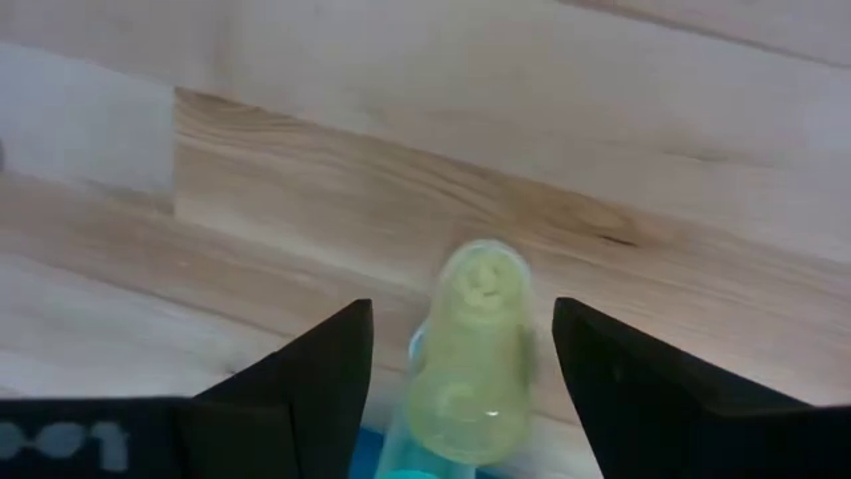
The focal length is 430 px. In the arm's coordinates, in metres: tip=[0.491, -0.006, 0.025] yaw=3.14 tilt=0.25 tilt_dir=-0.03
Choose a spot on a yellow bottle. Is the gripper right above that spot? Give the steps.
Yellow bottle: at (483, 292)
Going straight down, the gripper lands at: (480, 285)
Gap right in the picture ≈ 0.001 m
Gap up in the picture ≈ -0.002 m
Picture right, in the arm's axes = (cos(yaw), sin(yaw)) = (cos(3.14), sin(3.14)) = (-1.000, 0.002)
Picture up, in the arm's axes = (-sin(yaw), cos(yaw)) = (-0.002, -1.000)
Move = gap right × picture right + gap up × picture up = 0.001 × (-1.000, 0.002) + (-0.002) × (-0.002, -1.000) = (-0.001, 0.002) m
New position = tip + move = (0.491, -0.006) + (-0.001, 0.002) = (0.490, -0.004) m
Distance to move = √((-0.001)² + 0.002²) = 0.002 m
Lined up (within 0.02 m)? 0.002 < 0.02, so yes
